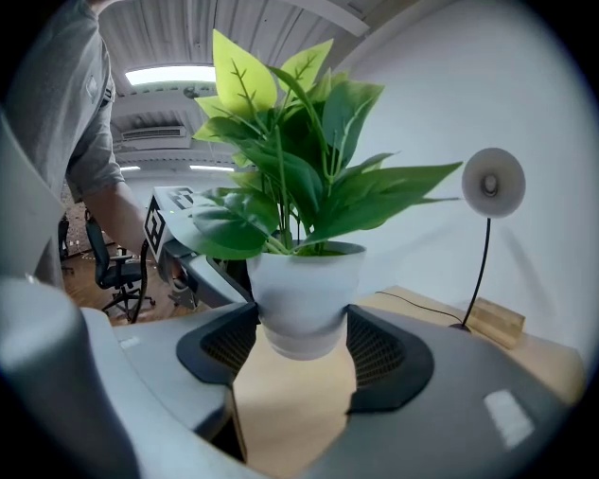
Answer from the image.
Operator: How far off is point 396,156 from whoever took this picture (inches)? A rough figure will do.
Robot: Around 25in.
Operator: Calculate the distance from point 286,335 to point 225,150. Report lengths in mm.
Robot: I get 3976mm.
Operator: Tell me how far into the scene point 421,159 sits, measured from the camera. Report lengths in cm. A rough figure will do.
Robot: I'd say 51cm.
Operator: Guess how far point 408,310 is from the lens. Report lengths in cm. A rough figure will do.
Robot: Close to 43cm.
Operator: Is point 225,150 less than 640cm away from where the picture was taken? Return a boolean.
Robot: true
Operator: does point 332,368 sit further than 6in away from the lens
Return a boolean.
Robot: true
